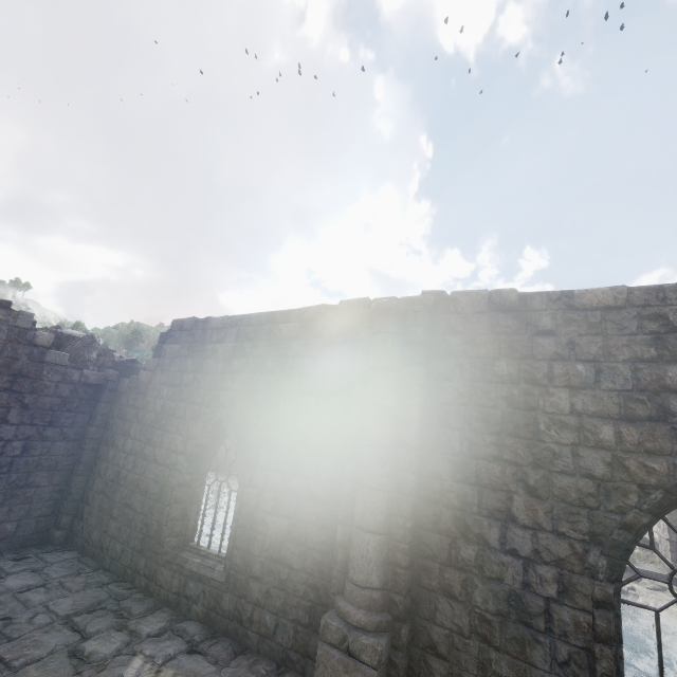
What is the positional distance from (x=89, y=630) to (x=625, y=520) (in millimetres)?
9390

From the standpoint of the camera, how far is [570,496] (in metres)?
4.80

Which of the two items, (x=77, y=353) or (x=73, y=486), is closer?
(x=73, y=486)

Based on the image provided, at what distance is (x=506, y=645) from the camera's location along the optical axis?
4699mm

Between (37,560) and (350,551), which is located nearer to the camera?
(350,551)

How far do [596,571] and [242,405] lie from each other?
6877 millimetres

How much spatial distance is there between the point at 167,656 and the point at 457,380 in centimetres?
714

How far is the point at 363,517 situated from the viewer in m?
5.57

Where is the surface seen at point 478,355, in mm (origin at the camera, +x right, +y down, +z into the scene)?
(2447, 305, 5910)

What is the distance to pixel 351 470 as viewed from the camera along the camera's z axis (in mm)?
6090

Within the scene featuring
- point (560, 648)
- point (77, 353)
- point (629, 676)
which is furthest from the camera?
point (629, 676)

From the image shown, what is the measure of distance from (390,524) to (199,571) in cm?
480

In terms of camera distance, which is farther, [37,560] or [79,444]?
[79,444]

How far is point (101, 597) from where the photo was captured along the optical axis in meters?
7.61

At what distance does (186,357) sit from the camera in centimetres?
958

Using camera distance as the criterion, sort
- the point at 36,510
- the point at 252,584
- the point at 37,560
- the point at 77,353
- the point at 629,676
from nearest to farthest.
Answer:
the point at 252,584 → the point at 37,560 → the point at 36,510 → the point at 77,353 → the point at 629,676

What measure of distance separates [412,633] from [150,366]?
9.27 metres

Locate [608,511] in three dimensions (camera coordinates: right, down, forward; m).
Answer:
(3.65, 2.33, 4.57)

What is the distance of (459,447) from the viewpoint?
18.6 ft

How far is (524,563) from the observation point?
15.9 ft

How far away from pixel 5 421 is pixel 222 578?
283 inches

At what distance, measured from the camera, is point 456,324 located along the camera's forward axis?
6.20 metres

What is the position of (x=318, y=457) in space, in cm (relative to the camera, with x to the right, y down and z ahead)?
(-40, 240, 684)
